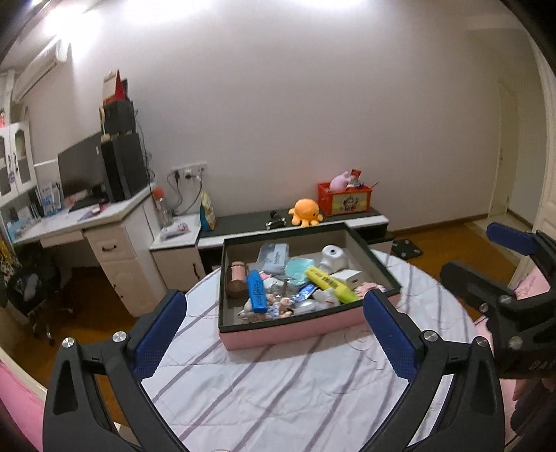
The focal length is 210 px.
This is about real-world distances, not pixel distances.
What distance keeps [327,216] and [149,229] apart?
1.096 meters

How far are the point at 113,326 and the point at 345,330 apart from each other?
1486mm

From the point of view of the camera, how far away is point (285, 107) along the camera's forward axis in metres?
1.187

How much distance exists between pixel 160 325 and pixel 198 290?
0.332 m

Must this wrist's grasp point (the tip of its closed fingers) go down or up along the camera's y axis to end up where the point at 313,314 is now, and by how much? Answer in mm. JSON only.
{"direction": "down", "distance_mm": 78}

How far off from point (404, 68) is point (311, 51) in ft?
2.579

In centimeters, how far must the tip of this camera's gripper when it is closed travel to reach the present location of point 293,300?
19.9

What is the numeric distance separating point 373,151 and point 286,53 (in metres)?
0.926

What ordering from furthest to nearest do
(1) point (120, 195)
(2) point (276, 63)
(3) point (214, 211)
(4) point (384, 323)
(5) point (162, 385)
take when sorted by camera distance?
(3) point (214, 211)
(2) point (276, 63)
(1) point (120, 195)
(5) point (162, 385)
(4) point (384, 323)

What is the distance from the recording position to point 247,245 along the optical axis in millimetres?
456

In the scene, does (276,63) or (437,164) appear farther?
(437,164)

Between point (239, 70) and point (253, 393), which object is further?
point (239, 70)

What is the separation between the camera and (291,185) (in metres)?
1.427

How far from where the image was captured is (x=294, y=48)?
3.281 ft

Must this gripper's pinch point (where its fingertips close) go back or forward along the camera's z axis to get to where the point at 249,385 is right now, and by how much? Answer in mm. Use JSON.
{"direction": "forward", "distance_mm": 91}

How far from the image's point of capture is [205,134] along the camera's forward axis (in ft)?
3.931

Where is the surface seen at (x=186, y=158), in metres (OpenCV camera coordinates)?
(-0.556, -0.450, 1.249)

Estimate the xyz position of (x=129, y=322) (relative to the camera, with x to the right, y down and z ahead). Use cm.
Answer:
(-94.2, 61.6, 108.5)

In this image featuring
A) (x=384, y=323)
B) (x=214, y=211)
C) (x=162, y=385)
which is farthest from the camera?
(x=214, y=211)

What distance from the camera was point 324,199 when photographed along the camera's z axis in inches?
52.98

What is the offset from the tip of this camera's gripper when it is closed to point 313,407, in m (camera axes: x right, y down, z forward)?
(0.050, 0.179, 0.056)

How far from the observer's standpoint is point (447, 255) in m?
1.404

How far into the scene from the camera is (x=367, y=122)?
1279 millimetres

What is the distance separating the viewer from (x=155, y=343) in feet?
0.248

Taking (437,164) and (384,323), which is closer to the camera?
(384,323)

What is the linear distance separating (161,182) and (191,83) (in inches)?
26.71

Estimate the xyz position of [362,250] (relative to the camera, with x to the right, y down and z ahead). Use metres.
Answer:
(0.180, 0.043, 0.399)
